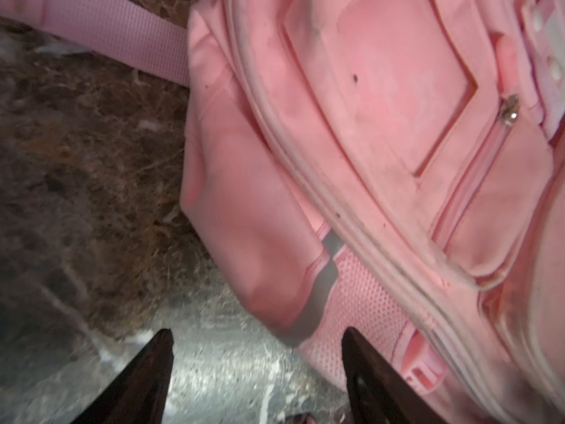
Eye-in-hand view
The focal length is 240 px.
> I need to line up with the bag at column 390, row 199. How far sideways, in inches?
right: 2.4 inches
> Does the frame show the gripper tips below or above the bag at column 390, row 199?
below
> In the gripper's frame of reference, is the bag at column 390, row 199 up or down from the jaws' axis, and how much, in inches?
up: 1.7 inches
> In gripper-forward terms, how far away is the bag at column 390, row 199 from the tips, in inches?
1.2 inches
